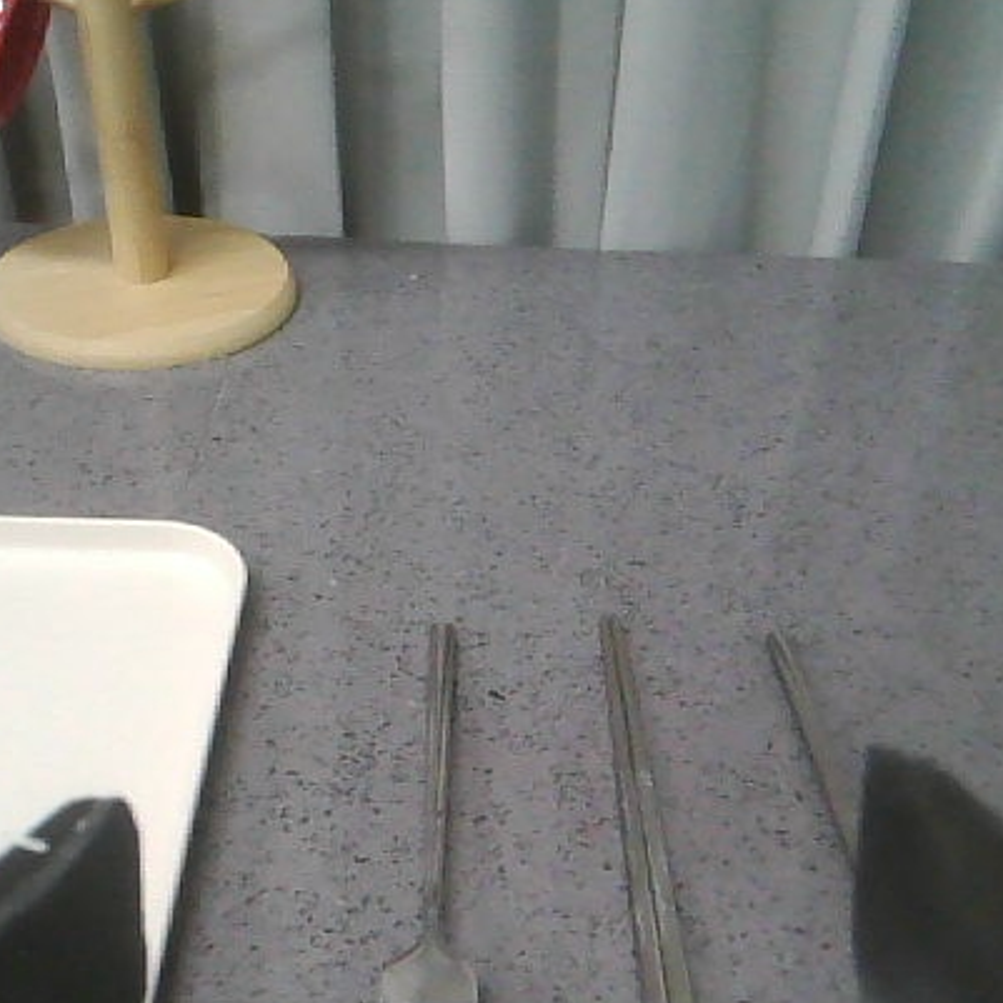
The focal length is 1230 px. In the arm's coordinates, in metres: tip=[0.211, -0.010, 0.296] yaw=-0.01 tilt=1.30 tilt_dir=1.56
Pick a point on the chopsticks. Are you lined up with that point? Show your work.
Chopsticks: pixel (654, 881)
Where the gripper would land if lowered vertically: below the picture
Offset right in the picture ~ 0.043 m
Offset up in the picture ~ 0.144 m
Picture right, in the arm's axes = (cos(yaw), sin(yaw)) = (cos(-0.01), sin(-0.01)) = (1.000, -0.010)
Picture up, in the arm's axes = (-sin(yaw), cos(yaw)) = (0.010, 1.000)
Move = offset right * picture right + offset up * picture up = 0.043 * (1.000, -0.010) + 0.144 * (0.010, 1.000) = (0.044, 0.144) m
New position = tip + move = (0.211, -0.010) + (0.044, 0.144) = (0.255, 0.134) m
Length of the move = sqrt(0.044**2 + 0.144**2) = 0.151 m
Lined up (within 0.02 m)? 0.151 >= 0.02, so no
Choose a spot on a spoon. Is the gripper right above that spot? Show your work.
Spoon: pixel (834, 796)
Where the gripper would land if lowered vertically: below the picture
Offset right in the picture ~ 0.100 m
Offset up in the picture ~ 0.179 m
Picture right, in the arm's axes = (cos(yaw), sin(yaw)) = (cos(-0.01), sin(-0.01)) = (1.000, -0.010)
Picture up, in the arm's axes = (-sin(yaw), cos(yaw)) = (0.010, 1.000)
Move = offset right * picture right + offset up * picture up = 0.100 * (1.000, -0.010) + 0.179 * (0.010, 1.000) = (0.102, 0.178) m
New position = tip + move = (0.211, -0.010) + (0.102, 0.178) = (0.313, 0.168) m
Length of the move = sqrt(0.102**2 + 0.178**2) = 0.205 m
Lined up (within 0.02 m)? 0.205 >= 0.02, so no
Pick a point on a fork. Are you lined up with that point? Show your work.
Fork: pixel (431, 931)
Where the gripper would land if lowered vertically: below the picture
Offset right in the picture ~ -0.018 m
Offset up in the picture ~ 0.125 m
Picture right, in the arm's axes = (cos(yaw), sin(yaw)) = (cos(-0.01), sin(-0.01)) = (1.000, -0.010)
Picture up, in the arm's axes = (-sin(yaw), cos(yaw)) = (0.010, 1.000)
Move = offset right * picture right + offset up * picture up = -0.018 * (1.000, -0.010) + 0.125 * (0.010, 1.000) = (-0.017, 0.125) m
New position = tip + move = (0.211, -0.010) + (-0.017, 0.125) = (0.194, 0.115) m
Length of the move = sqrt((-0.017)**2 + 0.125**2) = 0.126 m
Lined up (within 0.02 m)? 0.126 >= 0.02, so no
